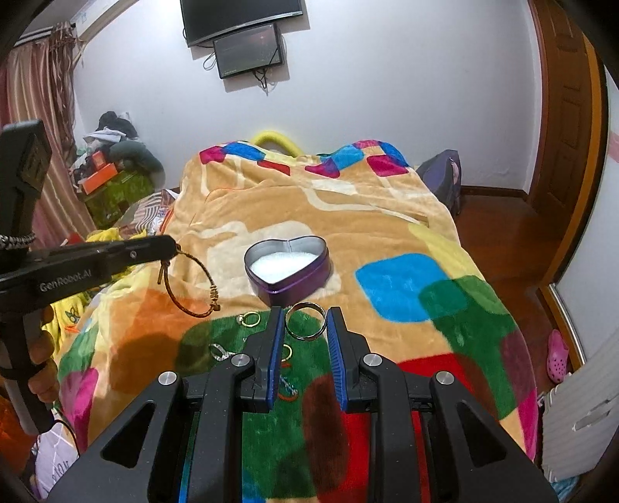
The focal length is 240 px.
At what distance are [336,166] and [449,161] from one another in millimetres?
884

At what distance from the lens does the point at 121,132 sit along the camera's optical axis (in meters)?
1.222

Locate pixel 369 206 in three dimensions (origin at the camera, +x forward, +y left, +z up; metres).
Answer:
(0.393, -0.117, 0.084)

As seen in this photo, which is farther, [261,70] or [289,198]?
[261,70]

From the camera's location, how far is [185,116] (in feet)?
4.292

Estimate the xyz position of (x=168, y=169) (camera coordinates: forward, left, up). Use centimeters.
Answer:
(157.9, 104.3, 67.6)

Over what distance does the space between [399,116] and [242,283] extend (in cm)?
145.2

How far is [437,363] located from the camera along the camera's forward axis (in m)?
0.156

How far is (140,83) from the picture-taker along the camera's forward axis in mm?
1097

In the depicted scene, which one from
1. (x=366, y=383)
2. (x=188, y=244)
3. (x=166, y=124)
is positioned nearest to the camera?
(x=366, y=383)

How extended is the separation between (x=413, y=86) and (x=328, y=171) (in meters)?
1.005

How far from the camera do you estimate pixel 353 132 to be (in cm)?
132.9

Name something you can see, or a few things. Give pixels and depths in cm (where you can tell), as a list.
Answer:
- thin gold ring (249, 319)
- patchwork fleece blanket (387, 232): 32.1 cm
- plain silver metal ring (305, 320)
- red-and-gold braided cord bracelet (189, 288)

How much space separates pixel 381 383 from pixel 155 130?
197.1 cm

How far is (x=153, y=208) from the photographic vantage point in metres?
1.003

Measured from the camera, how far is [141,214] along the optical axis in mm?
1017

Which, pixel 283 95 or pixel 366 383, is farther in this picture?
pixel 283 95

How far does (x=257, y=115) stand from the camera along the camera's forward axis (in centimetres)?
130.5
